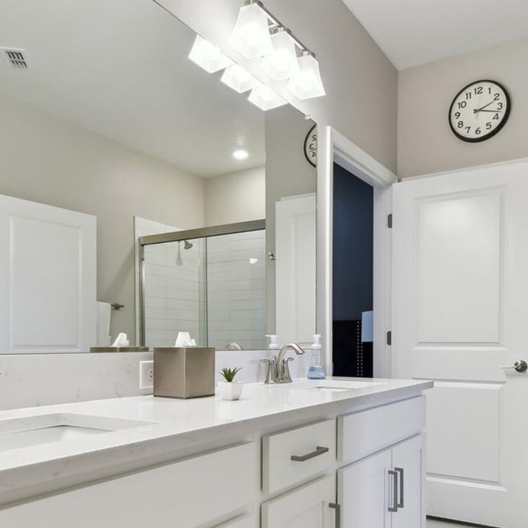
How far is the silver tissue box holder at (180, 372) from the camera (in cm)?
153.3
